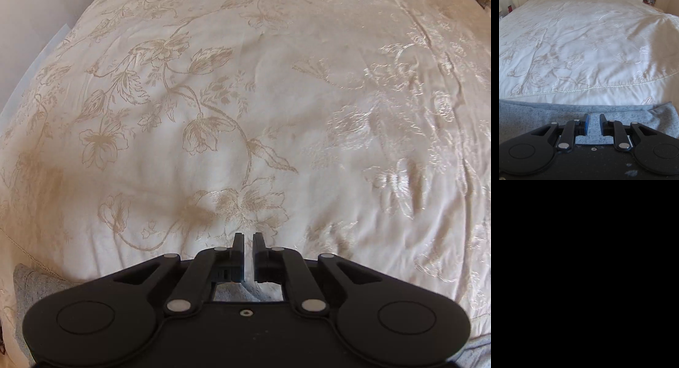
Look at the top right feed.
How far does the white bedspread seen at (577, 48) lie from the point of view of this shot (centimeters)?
Roughly 26.6 cm.
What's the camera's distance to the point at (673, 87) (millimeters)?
I'd say 194 mm.
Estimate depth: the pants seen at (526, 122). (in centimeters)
15.7 cm from the camera.
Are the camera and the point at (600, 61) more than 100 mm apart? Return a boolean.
True
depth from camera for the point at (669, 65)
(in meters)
Around 0.224 m.
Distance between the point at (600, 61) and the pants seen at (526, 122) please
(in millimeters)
That's roughly 205 mm.
